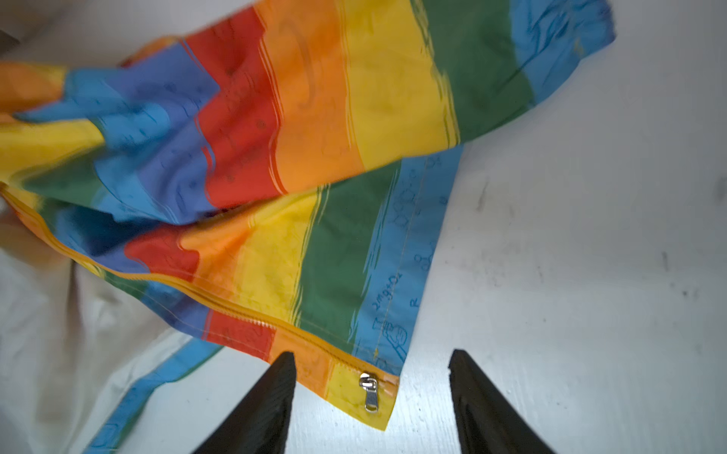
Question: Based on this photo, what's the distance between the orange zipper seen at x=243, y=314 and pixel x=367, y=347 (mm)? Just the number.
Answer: 107

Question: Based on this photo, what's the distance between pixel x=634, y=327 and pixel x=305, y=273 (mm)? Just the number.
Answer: 205

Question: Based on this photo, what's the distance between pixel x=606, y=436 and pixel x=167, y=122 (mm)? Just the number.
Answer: 344

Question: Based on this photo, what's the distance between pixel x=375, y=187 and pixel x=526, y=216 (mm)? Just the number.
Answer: 98

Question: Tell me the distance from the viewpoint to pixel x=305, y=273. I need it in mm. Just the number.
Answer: 196

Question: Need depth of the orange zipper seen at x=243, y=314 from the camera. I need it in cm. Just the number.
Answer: 20.9

